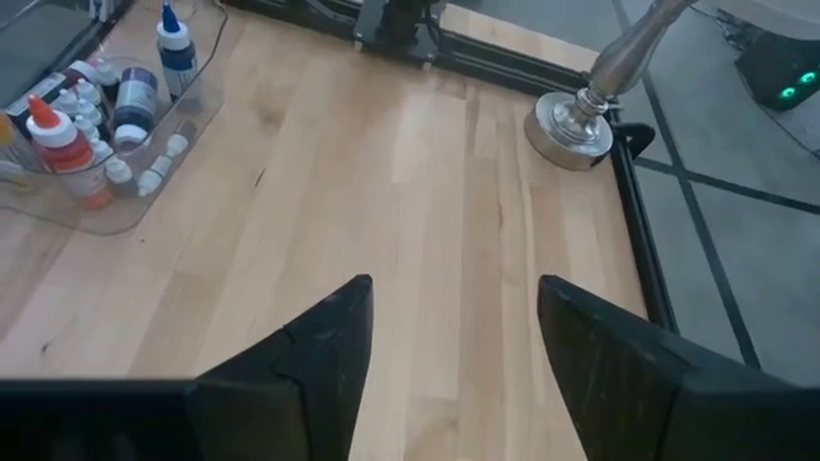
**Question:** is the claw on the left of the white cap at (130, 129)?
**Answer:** No.

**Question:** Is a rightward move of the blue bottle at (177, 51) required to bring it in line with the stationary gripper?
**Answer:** Yes.

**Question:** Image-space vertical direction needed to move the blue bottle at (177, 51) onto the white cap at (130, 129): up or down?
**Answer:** Down.

